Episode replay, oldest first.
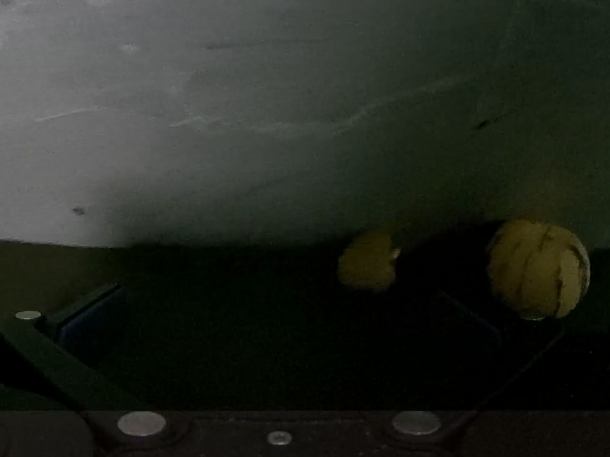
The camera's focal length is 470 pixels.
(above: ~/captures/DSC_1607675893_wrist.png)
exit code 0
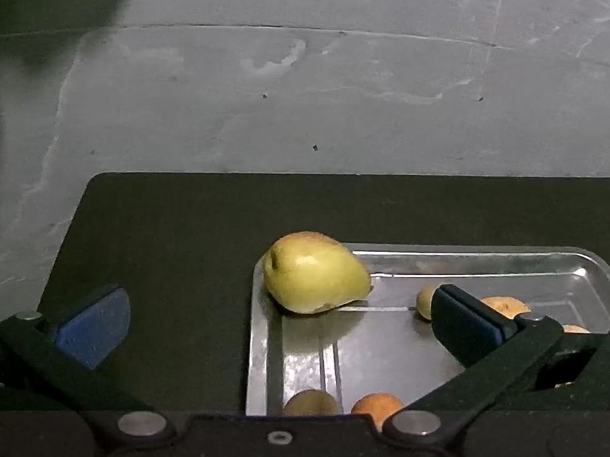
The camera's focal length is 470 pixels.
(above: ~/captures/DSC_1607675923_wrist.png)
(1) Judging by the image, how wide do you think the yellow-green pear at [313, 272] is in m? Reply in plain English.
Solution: Probably around 0.06 metres.
